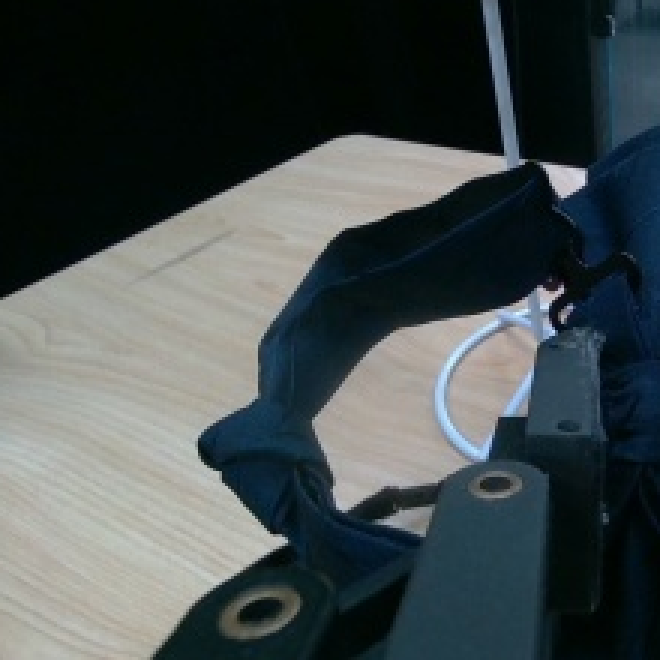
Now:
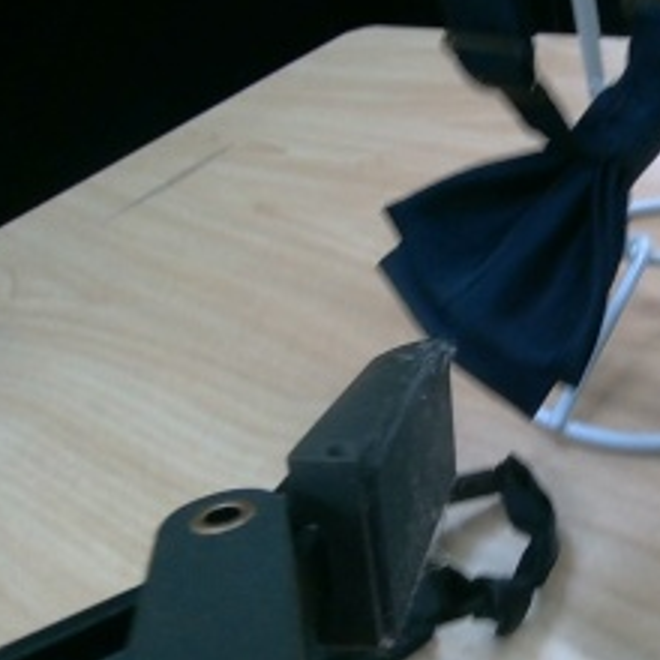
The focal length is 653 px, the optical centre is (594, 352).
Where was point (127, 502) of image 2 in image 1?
[156, 504]
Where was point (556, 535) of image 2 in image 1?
hidden
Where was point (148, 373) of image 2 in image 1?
[169, 410]
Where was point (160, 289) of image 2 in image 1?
[177, 345]
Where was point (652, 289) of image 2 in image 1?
hidden
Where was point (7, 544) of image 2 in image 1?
[60, 532]
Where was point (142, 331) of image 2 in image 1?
[163, 377]
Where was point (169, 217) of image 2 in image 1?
[182, 286]
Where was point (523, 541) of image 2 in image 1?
hidden
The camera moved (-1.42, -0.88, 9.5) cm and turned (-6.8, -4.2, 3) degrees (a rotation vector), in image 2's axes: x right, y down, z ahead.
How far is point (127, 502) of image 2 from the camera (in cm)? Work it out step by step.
Same point in image 1: (156, 504)
Lens distortion: small
Without the rotation = (156, 504) rotated by (6.8, 4.2, -3) degrees = (236, 439)
Disparity in x = 236 - 127 = 109 px
Pixels from centre = 236 - 594 = -358 px
Depth = (focal length * move right - pixels from centre * move ahead) / disparity = (653 * (-1.42) - (-358) * 9.5) / 109 = (-927.26 - (-3401)) / 109 = 2473.74 / 109 = 22.7 cm
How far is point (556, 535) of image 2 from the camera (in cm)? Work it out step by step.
Same point in image 1: hidden, so can't triangulate
Estimated depth ≈ 18.7 cm
